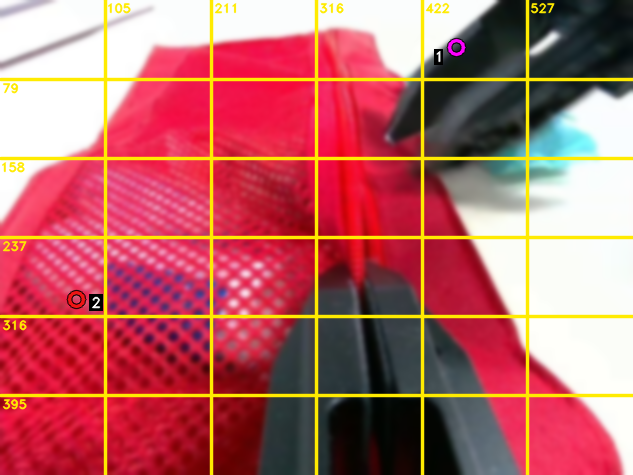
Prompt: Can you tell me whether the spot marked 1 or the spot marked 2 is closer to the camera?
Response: the spot marked 2

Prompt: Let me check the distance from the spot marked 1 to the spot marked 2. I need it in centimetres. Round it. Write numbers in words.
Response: sixteen centimetres

